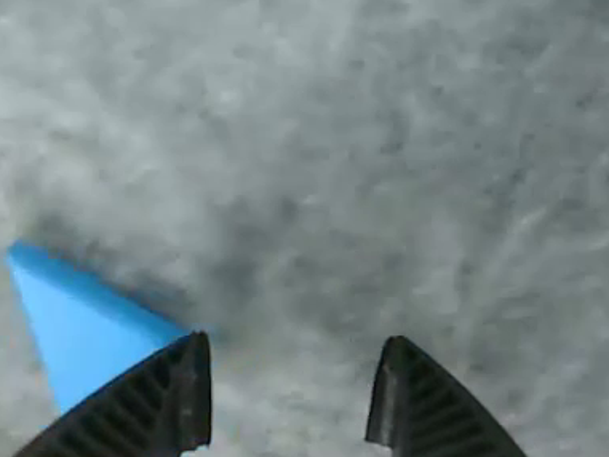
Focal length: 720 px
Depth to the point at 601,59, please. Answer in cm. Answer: 11.6 cm
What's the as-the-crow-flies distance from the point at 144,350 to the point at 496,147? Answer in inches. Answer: 2.6 in
